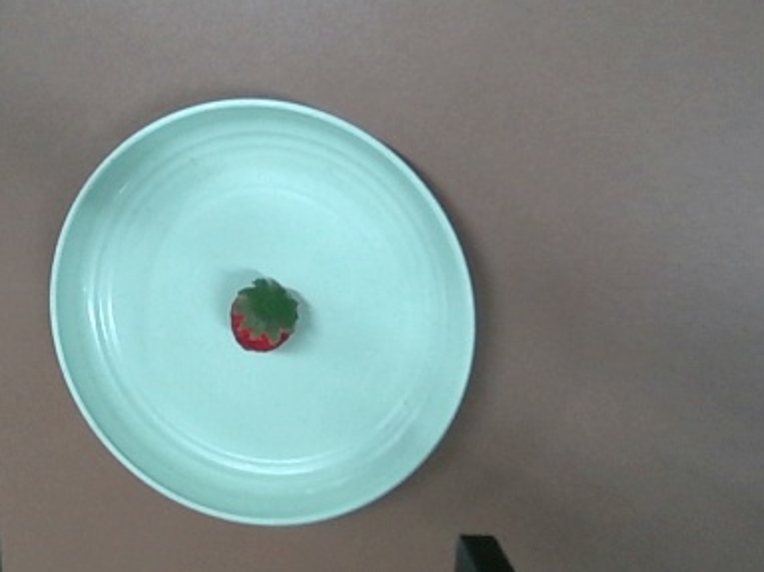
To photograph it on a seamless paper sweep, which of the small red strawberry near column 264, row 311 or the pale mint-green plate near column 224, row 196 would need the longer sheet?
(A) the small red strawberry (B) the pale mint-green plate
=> B
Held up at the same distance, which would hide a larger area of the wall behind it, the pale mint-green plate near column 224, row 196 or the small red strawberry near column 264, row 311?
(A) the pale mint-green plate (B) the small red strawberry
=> A
